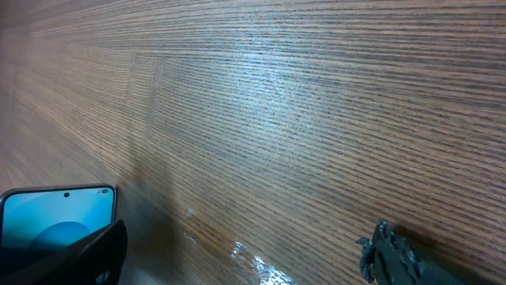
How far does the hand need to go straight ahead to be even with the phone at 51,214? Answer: 1.9 inches
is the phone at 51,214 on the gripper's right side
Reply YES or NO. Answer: NO
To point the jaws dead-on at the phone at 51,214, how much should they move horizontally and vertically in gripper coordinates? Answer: left 4.7 inches / down 1.3 inches
